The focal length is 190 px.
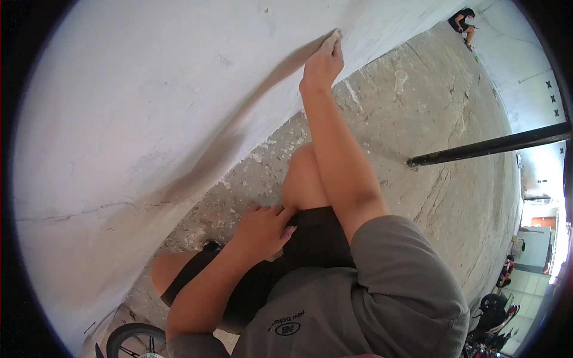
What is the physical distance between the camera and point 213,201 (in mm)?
672

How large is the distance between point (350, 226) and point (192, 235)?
63.5cm

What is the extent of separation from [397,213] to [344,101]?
63.1 cm

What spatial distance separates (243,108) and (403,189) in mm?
894

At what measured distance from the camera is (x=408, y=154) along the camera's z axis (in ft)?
2.897

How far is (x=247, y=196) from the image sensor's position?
705 mm

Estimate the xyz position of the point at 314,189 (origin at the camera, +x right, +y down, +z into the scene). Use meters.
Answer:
(0.036, 0.015, 0.351)

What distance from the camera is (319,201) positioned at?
1.146 ft

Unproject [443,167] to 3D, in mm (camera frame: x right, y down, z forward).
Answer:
(1020, -100, 977)

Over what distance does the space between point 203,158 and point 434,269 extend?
43.5cm

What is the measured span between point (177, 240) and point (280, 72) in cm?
72.1

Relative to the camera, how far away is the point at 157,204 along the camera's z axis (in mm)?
317

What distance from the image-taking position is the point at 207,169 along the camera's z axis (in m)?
0.454

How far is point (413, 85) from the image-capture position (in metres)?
0.955

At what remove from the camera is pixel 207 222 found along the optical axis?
0.665 meters

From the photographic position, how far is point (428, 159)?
716 millimetres

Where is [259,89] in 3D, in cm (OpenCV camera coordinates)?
(-6.6, -16.7, 30.0)
